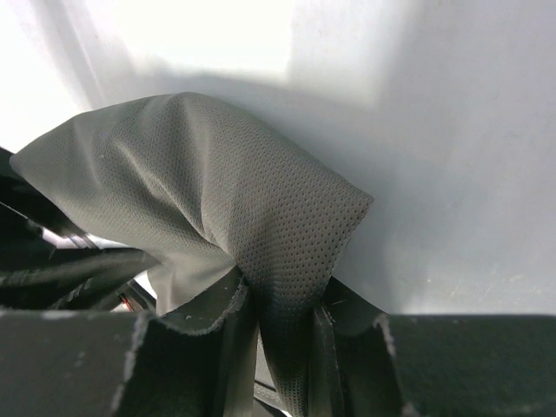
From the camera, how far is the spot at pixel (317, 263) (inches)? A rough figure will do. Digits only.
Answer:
4
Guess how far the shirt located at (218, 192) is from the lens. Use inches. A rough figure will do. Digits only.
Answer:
5
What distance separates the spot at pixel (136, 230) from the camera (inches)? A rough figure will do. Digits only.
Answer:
6
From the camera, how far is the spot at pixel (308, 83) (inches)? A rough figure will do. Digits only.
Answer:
4
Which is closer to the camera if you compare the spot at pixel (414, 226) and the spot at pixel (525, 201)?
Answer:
spot at pixel (525, 201)
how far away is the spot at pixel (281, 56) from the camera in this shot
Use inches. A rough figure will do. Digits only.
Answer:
4
